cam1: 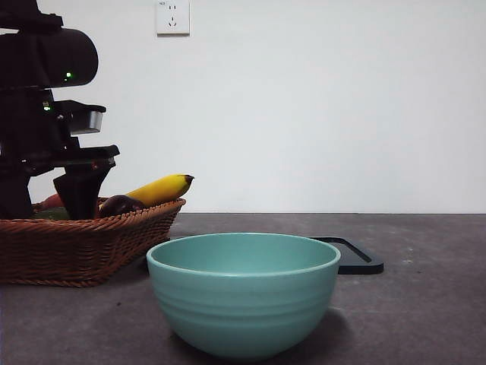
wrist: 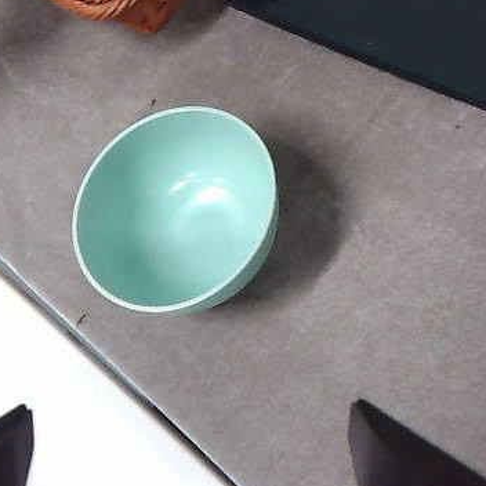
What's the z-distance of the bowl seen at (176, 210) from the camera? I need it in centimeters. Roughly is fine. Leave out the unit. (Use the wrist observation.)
39

